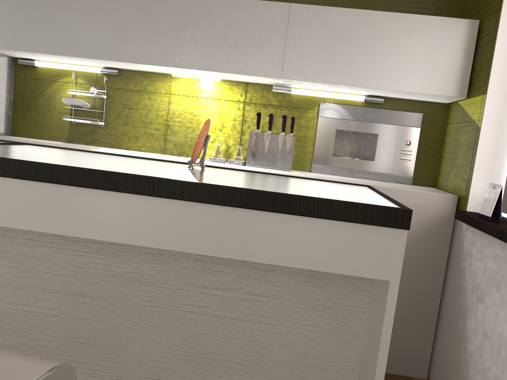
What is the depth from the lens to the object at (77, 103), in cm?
296.5
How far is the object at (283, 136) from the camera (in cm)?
279.2
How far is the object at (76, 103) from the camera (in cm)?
296.5
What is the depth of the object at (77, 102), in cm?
296.6
